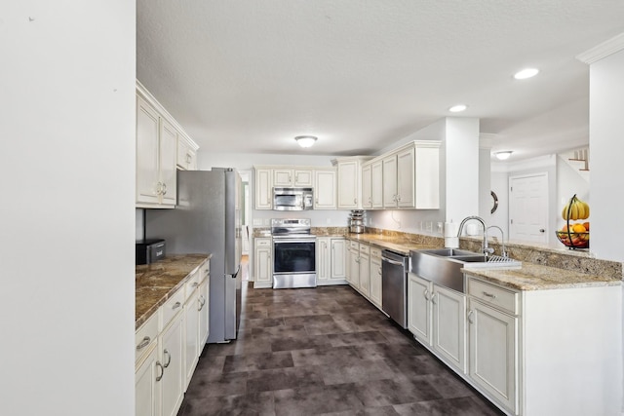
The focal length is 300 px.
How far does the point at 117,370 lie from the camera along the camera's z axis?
820 millimetres

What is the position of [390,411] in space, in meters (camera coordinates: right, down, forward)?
(0.53, 1.38, 2.04)

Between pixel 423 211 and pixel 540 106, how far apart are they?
5.47ft

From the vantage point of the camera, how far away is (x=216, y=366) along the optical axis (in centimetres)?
263

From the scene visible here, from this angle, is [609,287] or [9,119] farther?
[609,287]

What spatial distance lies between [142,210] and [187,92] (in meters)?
1.21

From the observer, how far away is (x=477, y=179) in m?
3.56

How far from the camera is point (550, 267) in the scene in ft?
7.57

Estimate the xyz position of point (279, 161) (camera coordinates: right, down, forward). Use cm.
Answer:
(-63, -90, 582)

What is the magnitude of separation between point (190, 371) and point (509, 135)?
16.1ft

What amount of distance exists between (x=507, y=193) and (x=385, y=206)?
15.0 ft

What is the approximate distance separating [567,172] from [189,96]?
22.7ft

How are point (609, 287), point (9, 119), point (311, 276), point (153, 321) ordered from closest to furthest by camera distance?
point (9, 119) → point (153, 321) → point (609, 287) → point (311, 276)

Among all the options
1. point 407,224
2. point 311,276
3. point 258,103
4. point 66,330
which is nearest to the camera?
point 66,330

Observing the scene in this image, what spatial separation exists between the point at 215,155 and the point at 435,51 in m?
4.41

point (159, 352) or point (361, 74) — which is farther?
point (361, 74)

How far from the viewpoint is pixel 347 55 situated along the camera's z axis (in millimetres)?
2090

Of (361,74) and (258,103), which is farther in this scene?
(258,103)

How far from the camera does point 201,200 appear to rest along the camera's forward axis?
2.97 metres

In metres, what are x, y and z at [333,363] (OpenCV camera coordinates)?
(0.19, 1.38, 2.67)

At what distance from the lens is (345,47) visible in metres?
1.99

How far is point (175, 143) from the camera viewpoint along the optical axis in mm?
2889

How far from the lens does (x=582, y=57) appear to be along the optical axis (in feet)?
6.87
